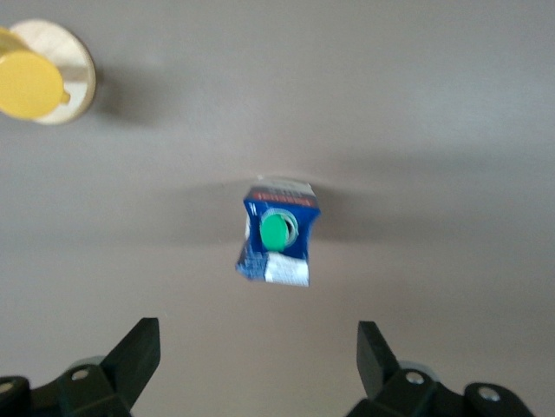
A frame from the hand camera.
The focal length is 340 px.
<question>The yellow cup would linger in the frame longest under a pan in which direction, right or left?</question>
<answer>left</answer>
<question>With only rightward moves allowed in the camera's view, which of the green cap @ (274,230) or the yellow cup should be moved to close the gap between them?</question>
<answer>the yellow cup</answer>
<question>Taking the top-left corner as the origin, which would have the maximum y pixel coordinate, the green cap @ (274,230) or the yellow cup?</question>
<answer>the green cap</answer>
